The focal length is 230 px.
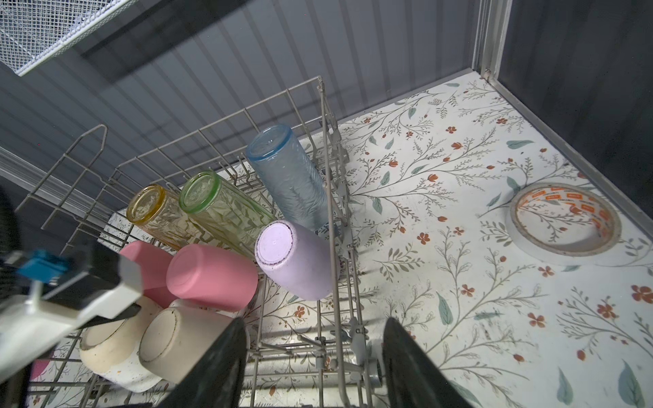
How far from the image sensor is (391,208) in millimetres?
379

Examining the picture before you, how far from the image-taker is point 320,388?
253mm

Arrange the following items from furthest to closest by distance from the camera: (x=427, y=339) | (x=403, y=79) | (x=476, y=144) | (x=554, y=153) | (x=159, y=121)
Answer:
(x=159, y=121), (x=403, y=79), (x=476, y=144), (x=554, y=153), (x=427, y=339)

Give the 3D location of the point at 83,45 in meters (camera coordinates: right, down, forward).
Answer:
(-0.456, -0.284, 0.452)

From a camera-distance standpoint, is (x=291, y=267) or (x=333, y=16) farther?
(x=333, y=16)

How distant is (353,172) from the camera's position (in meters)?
0.456

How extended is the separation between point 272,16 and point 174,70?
23.9cm

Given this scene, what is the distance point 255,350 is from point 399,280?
21.7 centimetres

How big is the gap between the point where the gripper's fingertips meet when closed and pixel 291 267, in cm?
13.9

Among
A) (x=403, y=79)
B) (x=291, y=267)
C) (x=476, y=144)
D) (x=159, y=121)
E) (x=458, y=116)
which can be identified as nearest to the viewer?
(x=291, y=267)

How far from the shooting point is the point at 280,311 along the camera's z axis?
35.4 centimetres

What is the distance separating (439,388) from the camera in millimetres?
61

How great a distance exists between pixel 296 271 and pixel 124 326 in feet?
0.774

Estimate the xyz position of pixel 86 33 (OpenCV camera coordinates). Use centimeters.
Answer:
(-34.1, -23.2, 34.2)

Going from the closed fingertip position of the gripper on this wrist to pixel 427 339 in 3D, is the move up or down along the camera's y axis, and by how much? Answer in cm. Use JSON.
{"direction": "down", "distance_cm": 10.3}

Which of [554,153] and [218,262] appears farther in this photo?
[554,153]

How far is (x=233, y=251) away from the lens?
0.357 m

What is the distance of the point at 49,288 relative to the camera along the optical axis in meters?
0.158

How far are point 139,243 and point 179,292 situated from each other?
0.461 feet

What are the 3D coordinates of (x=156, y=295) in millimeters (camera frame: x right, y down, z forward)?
(-243, 141, 353)

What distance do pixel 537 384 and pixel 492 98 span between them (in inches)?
16.19

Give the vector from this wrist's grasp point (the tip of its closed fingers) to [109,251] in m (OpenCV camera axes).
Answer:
(-0.156, -0.012, 0.082)

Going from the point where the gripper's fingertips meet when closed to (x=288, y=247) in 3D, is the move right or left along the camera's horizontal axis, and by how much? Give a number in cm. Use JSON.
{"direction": "left", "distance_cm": 2.5}

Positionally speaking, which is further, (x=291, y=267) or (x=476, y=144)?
(x=476, y=144)

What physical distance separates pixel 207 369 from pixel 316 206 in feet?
0.879

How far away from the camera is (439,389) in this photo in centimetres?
6.1

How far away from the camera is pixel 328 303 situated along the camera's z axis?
0.334 m
